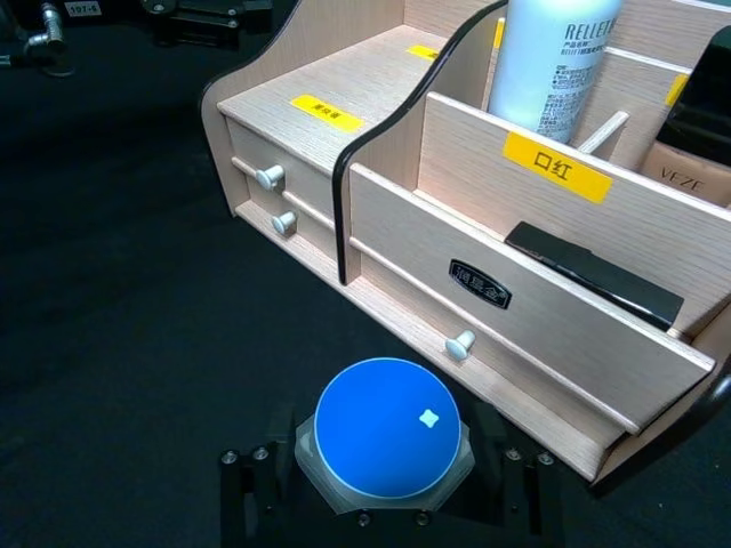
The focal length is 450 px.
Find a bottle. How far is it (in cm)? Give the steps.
Pixel: (554, 40)
Edge pixels: (504, 38), (596, 72)
Apparent size = sqrt((596 - 504)^2 + (72 - 38)^2) = 98 px
True size: about 4.2 cm
Depth = focal length * true size / apparent size = 450 * 4.2 / 98 = 19.3 cm
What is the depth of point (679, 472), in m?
0.202
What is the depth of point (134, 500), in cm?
19.9
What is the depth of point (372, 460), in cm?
15.5
